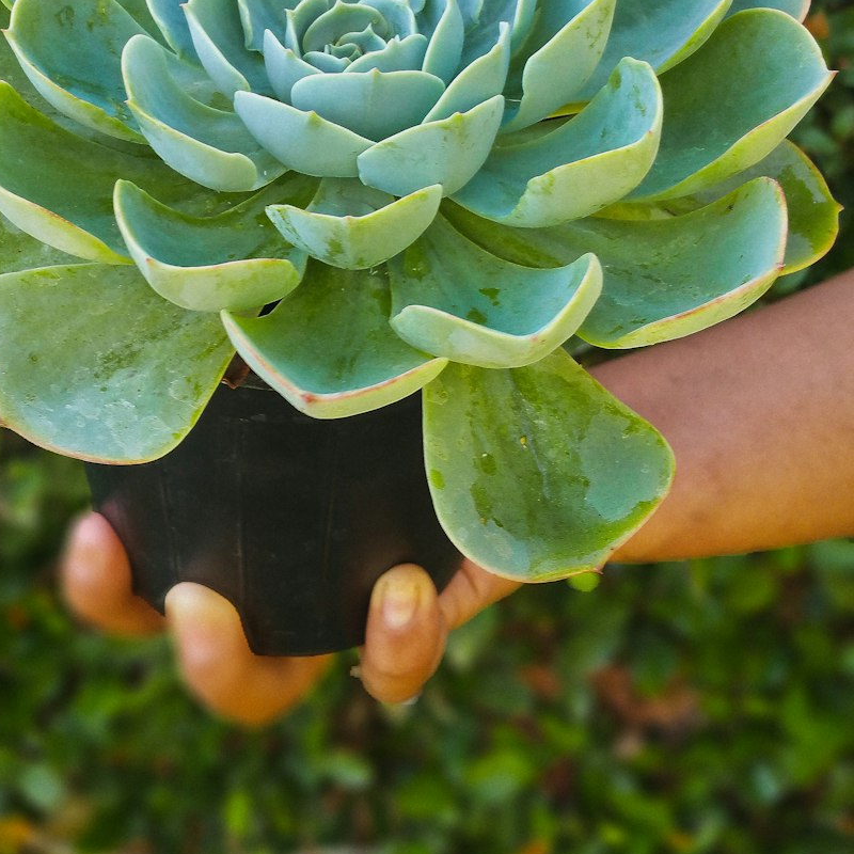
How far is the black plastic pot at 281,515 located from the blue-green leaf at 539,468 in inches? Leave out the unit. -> 2.9
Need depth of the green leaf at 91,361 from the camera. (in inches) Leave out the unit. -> 19.2
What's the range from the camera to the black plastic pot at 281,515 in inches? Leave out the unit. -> 20.8
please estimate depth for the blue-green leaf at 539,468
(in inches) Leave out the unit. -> 19.3
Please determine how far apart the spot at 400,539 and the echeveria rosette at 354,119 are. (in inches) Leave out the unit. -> 4.9
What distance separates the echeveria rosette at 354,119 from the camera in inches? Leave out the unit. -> 18.9
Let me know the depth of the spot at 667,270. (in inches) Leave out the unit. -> 19.2
